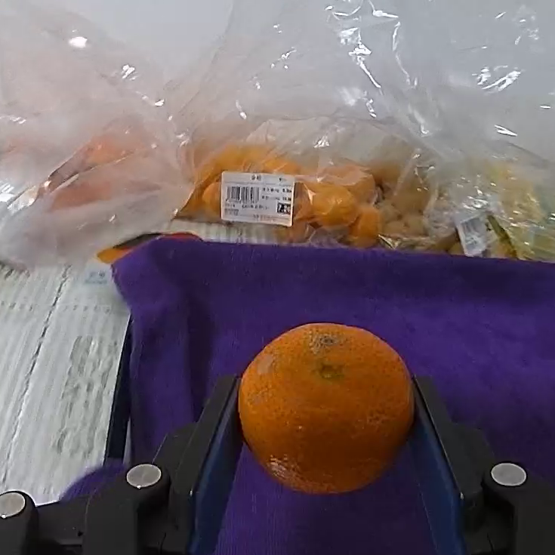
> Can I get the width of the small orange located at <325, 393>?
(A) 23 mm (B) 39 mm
(B) 39 mm
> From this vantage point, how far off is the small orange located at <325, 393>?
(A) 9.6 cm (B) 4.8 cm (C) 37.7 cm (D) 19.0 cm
(A) 9.6 cm
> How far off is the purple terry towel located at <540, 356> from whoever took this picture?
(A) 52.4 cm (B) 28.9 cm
(B) 28.9 cm
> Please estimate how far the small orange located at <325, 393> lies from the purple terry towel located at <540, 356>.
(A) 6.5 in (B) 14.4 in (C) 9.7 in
(C) 9.7 in
